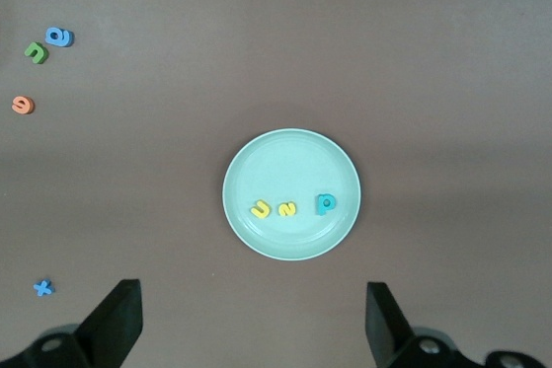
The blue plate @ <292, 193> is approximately 196 mm in width.
